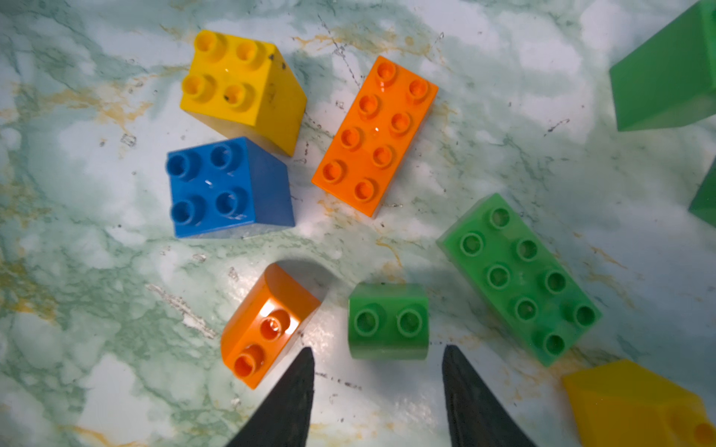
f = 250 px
(1) Rotating the picture 90 degrees counterclockwise, which would sit farther right, the small blue brick @ 227,179 or the small green brick @ 496,250?
Solution: The small green brick.
(2) After rotating the image 180 degrees, is the small blue brick @ 227,179 on the left or right of the long orange brick @ 369,146?
Solution: Right.
(3) If this shot were printed on clear film and looked at from the front, would the small green brick @ 496,250 appear on the right or left of the long orange brick @ 369,146?
Solution: Right.
(4) Suppose a sheet of paper hides the photo's left half. Would most of the small green brick @ 496,250 be hidden?
Solution: No.
